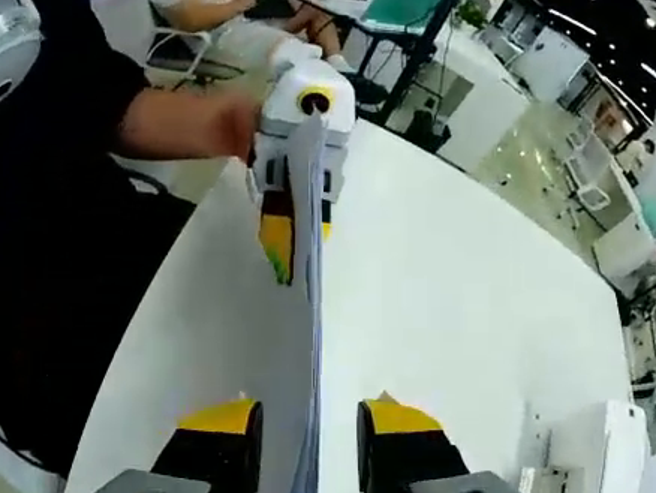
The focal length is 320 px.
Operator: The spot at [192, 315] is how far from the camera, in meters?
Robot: 0.302 m
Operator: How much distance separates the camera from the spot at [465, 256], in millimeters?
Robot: 498 mm
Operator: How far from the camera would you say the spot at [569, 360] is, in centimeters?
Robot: 48.0 cm
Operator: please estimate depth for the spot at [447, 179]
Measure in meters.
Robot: 0.599 m
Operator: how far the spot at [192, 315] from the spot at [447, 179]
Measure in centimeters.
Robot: 52.8 cm
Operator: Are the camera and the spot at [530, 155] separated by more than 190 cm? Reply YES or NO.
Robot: YES
